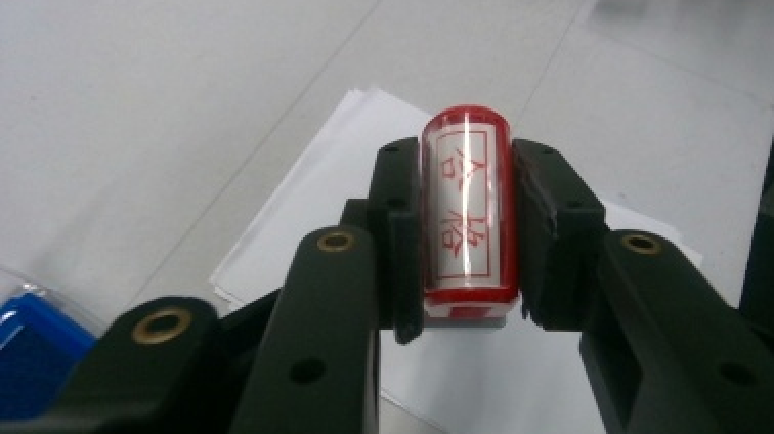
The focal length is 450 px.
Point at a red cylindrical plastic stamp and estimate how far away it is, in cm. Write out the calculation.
Pixel: (467, 201)
Edges: (466, 107), (472, 317)
Apparent span = sqrt((472 - 466)^2 + (317 - 107)^2) = 210 px
Physical span: about 5.0 cm
Depth = focal length * physical span / apparent span = 450 * 5.0 / 210 = 10.7 cm
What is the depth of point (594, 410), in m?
0.151
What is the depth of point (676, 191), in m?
0.191
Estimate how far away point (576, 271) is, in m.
0.086
